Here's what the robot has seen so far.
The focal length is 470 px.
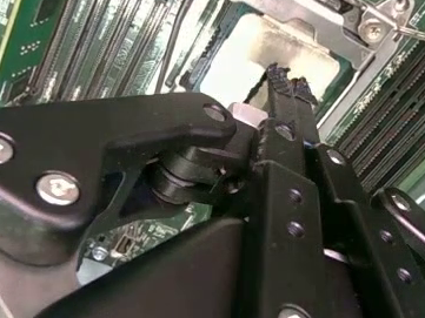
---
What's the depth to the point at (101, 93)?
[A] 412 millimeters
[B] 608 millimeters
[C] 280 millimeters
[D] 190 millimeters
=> D
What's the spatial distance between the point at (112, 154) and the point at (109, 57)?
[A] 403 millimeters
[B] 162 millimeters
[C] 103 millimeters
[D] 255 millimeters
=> C
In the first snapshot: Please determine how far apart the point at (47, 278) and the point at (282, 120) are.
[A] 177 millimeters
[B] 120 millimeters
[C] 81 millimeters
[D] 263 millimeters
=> C
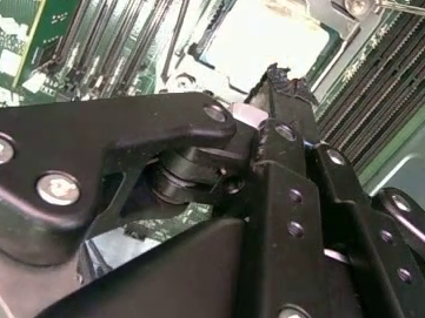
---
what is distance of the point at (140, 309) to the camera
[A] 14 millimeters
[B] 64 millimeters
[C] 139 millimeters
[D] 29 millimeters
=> B
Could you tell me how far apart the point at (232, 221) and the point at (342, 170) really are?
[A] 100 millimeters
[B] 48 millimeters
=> B
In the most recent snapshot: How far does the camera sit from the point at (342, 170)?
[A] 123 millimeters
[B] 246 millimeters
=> A
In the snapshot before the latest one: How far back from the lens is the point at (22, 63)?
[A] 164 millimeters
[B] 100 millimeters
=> A
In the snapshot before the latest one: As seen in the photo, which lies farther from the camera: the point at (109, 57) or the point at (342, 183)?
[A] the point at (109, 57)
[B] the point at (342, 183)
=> A
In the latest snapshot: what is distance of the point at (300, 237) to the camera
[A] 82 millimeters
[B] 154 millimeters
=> A
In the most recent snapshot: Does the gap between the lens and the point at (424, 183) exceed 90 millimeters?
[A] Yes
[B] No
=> A
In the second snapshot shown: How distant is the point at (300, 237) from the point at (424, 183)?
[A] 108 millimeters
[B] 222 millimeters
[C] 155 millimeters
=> C
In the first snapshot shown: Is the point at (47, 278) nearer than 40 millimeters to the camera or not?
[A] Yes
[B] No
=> B
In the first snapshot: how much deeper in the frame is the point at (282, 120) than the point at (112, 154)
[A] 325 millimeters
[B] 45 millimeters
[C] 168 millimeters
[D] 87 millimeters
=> B
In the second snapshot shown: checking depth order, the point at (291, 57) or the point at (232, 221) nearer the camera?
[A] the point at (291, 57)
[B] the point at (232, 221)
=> B
